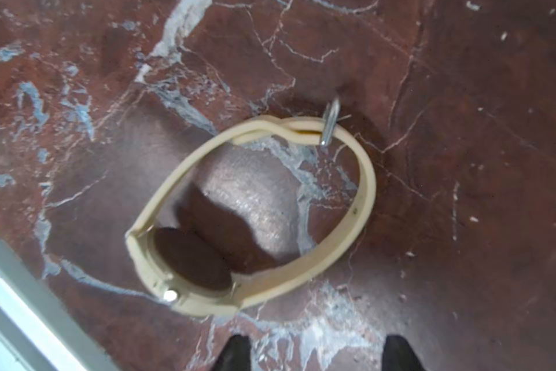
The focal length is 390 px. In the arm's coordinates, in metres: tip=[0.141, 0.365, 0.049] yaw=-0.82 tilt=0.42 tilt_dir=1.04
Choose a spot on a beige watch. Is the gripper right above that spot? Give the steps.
Beige watch: at (207, 290)
Going straight down, the gripper lands at: (331, 278)
Gap right in the picture ≈ -0.034 m
Gap up in the picture ≈ 0.004 m
Picture right, in the arm's axes = (cos(yaw), sin(yaw)) = (cos(-0.82), sin(-0.82)) = (0.682, -0.731)
Picture up, in the arm's axes = (-sin(yaw), cos(yaw)) = (0.731, 0.682)
Move = gap right * picture right + gap up * picture up = -0.034 * (0.682, -0.731) + 0.004 * (0.731, 0.682) = (-0.020, 0.028) m
Target = tip + move = (0.141, 0.365) + (-0.020, 0.028) = (0.121, 0.393) m
Length of the move = sqrt((-0.020)^2 + 0.028^2) = 0.034 m
Lined up (within 0.02 m)? 0.034 >= 0.02, so no
